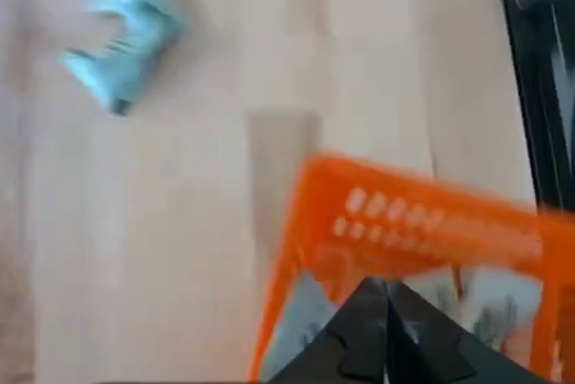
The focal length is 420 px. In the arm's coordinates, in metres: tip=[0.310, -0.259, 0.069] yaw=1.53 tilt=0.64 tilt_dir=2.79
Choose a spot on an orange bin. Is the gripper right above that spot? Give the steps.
Orange bin: pixel (386, 224)
Going straight down, the gripper lands at: (338, 315)
Error right in the picture ≈ 0.012 m
Error up in the picture ≈ 0.032 m
Picture right, in the arm's axes = (cos(yaw), sin(yaw)) = (cos(1.53), sin(1.53)) = (0.041, 0.999)
Picture up, in the arm's axes = (-sin(yaw), cos(yaw)) = (-0.999, 0.041)
Move = error right × picture right + error up × picture up = 0.012 × (0.041, 0.999) + 0.032 × (-0.999, 0.041) = (-0.031, 0.013) m
Goal = tip + move = (0.310, -0.259) + (-0.031, 0.013) = (0.279, -0.246) m
Length of the move = √((-0.031)² + 0.013²) = 0.034 m
Lined up (within 0.02 m)? 0.034 ≥ 0.02, so no
